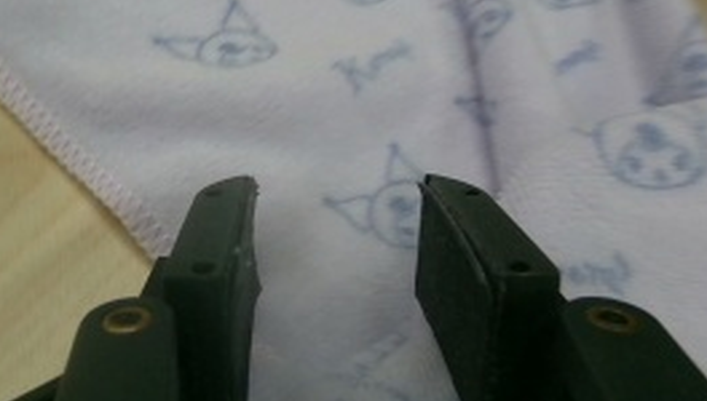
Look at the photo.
[request] how far away is the spot at x=362, y=330 from the camera in this shot
(Unit: millimetres) Format: JSON
[reply] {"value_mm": 103}
[request] Estimate the camera's range to the spot at x=301, y=49. (Unit: millimetres) Format: JSON
[reply] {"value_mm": 160}
[request] The spot at x=389, y=282 — depth? (Unit: millimetres) Format: JSON
[reply] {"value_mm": 112}
[request] Ranking the spot at x=81, y=201 and the spot at x=220, y=335 by distance from the camera, which comes out farther? Format: JSON
[reply] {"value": "spot at x=81, y=201"}
